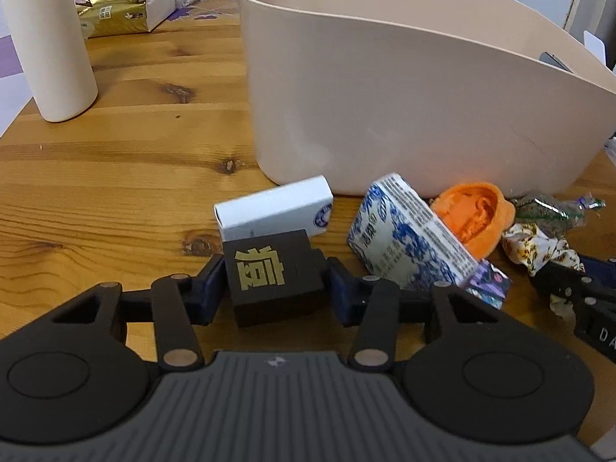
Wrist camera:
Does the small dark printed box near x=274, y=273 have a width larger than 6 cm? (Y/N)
N.
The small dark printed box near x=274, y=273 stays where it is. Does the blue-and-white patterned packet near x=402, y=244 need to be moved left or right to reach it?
left
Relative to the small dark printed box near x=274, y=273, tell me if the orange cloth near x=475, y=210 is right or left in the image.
right
